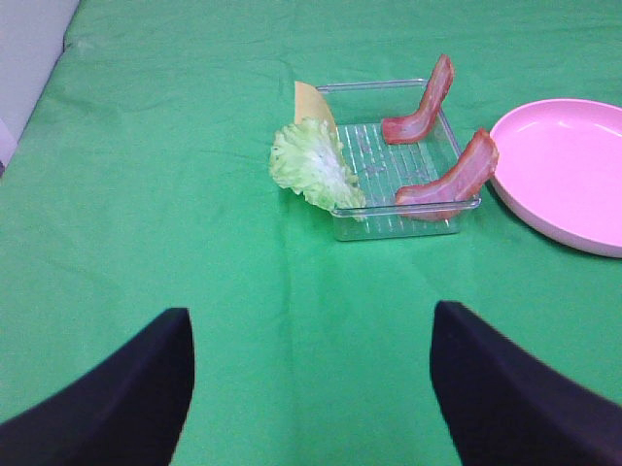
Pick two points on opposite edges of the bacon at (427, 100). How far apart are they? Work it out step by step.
Real span ≈ 10.1 cm
Opposite edges: (390, 143), (454, 71)
Apparent span = √((454 - 390)² + (143 - 71)²) = 96 px
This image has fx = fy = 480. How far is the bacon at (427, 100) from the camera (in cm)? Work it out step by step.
Depth = focal length × real span / apparent span = 480 × 10.1 / 96 = 50.5 cm
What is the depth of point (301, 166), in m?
0.434
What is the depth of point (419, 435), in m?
0.337
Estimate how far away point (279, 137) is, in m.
0.454
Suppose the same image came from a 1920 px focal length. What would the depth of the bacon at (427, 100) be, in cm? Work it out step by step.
Depth = focal length × real span / apparent span = 1920 × 10.1 / 96 = 202.0 cm
